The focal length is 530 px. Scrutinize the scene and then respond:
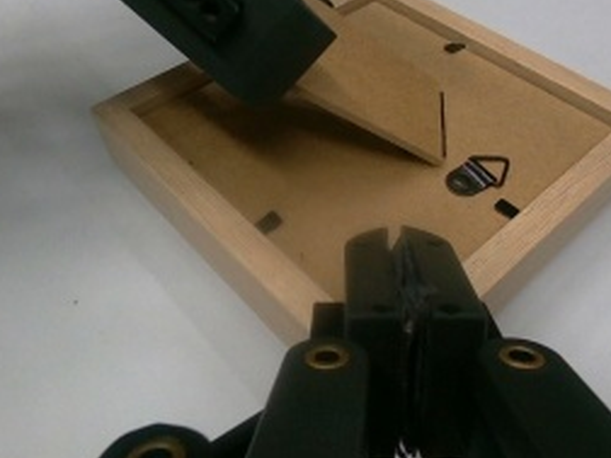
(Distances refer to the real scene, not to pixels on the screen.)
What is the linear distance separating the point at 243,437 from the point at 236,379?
72 mm

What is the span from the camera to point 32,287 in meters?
0.158

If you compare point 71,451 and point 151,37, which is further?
point 151,37

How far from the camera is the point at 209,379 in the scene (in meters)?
0.136

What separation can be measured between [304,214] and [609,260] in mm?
96

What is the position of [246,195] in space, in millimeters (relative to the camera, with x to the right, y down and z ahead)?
(-14, -8, 131)

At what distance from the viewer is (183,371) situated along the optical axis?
0.138 m

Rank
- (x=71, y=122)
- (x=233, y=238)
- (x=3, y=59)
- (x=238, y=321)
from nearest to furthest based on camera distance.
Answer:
1. (x=233, y=238)
2. (x=238, y=321)
3. (x=71, y=122)
4. (x=3, y=59)

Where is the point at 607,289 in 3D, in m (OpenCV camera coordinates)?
(0.087, 0.017, 0.145)

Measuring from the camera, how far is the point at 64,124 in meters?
0.205

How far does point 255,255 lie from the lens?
113 mm

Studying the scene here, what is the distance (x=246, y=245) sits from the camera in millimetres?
121

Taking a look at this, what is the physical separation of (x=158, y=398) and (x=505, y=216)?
0.314 ft

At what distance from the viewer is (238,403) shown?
0.131m

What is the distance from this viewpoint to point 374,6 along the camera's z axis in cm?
19.7

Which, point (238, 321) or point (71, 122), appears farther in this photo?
point (71, 122)

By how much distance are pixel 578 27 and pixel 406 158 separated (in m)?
0.151

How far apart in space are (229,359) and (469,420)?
8.1cm

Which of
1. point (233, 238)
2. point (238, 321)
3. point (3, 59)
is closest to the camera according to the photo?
point (233, 238)

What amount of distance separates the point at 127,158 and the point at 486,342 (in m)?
0.121

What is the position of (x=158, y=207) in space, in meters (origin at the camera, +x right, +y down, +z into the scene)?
(-0.044, -0.006, 0.163)

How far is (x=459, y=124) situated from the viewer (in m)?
0.151
